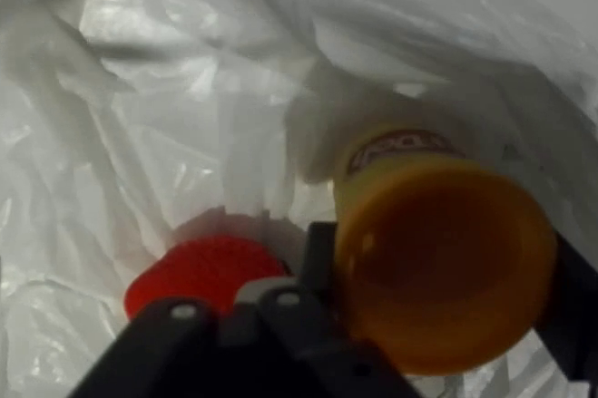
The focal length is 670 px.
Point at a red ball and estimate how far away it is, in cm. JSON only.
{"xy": [210, 264], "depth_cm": 18.8}
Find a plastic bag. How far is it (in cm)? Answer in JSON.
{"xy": [98, 26], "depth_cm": 18.2}
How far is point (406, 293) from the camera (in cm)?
14.8
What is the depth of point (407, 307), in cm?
14.8
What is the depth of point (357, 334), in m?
0.146
